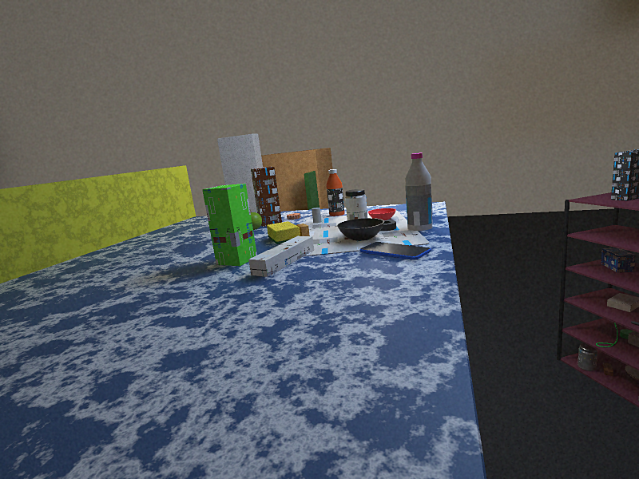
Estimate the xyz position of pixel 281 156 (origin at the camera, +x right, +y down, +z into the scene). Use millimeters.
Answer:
(-290, -639, 2825)

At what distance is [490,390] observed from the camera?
174.1 centimetres

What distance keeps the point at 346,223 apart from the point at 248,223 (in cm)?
28.9

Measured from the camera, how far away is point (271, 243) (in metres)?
1.094

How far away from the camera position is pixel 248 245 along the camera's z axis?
0.928m

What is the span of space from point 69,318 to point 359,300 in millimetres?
545

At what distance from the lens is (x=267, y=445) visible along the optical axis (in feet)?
1.116

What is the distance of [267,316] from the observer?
0.607m

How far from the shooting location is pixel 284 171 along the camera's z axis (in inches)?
112.22

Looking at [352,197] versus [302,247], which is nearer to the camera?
[302,247]

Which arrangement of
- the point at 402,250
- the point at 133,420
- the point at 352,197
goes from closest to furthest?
the point at 133,420 < the point at 402,250 < the point at 352,197

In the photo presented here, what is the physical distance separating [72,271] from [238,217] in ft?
1.762

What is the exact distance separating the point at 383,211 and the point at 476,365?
1182 millimetres

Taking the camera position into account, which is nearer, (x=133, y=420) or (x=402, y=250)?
(x=133, y=420)

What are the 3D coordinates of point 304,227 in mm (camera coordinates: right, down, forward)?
(-44, -35, 1102)

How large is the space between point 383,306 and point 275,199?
2.731ft

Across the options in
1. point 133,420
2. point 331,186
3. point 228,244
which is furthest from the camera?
point 331,186

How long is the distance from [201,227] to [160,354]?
101.5 centimetres

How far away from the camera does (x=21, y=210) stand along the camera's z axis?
104.7 cm

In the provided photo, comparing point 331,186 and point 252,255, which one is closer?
point 252,255

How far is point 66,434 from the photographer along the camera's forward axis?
0.384m

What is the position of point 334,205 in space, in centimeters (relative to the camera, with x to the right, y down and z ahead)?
(5.6, -12.8, 138.6)

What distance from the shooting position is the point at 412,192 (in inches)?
39.92
